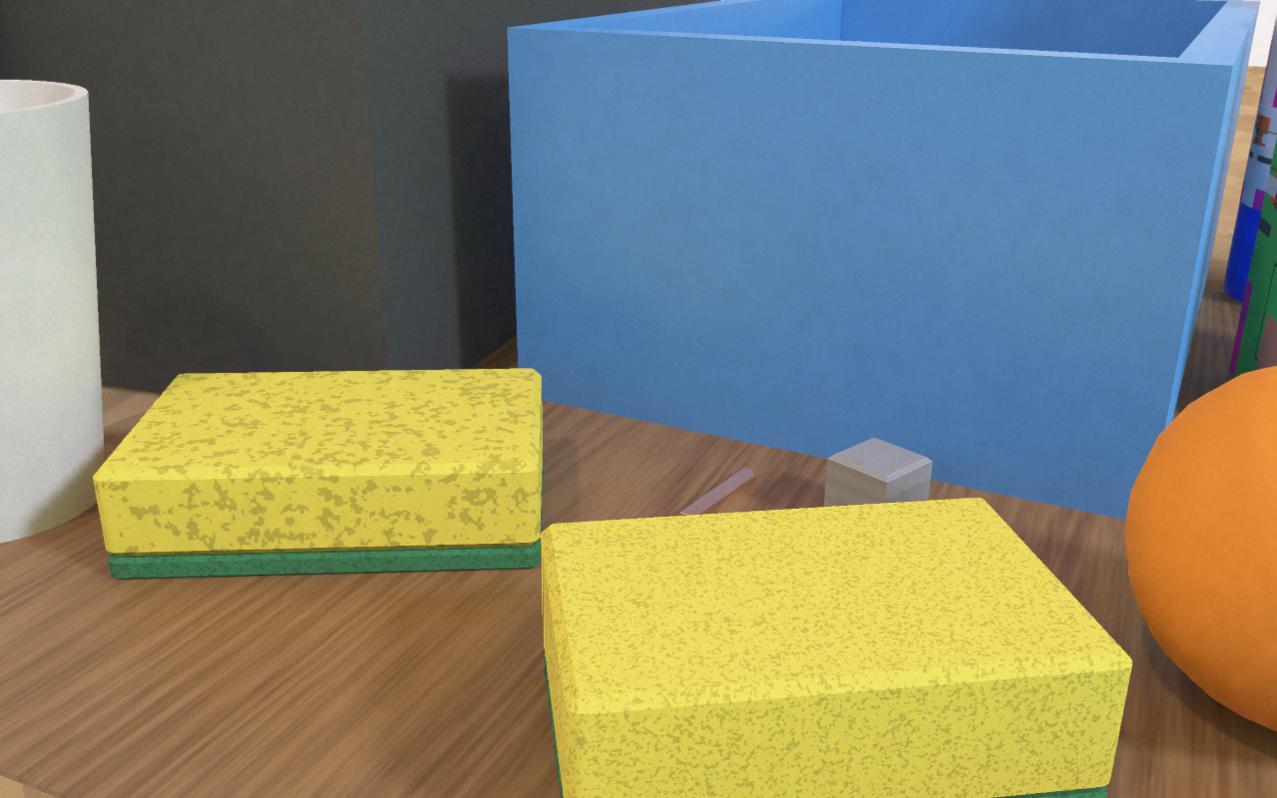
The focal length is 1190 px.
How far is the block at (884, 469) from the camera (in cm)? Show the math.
Physical size: about 2.7 cm
Edges: (826, 473), (931, 467)
Apparent size = sqrt((931 - 826)^2 + (473 - 467)^2) = 105 px
Distance from the camera = focal length * physical size / apparent size = 1190 * 2.7 / 105 = 30.6 cm
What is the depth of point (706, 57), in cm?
33.4
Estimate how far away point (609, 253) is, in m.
0.370
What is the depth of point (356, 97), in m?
0.341
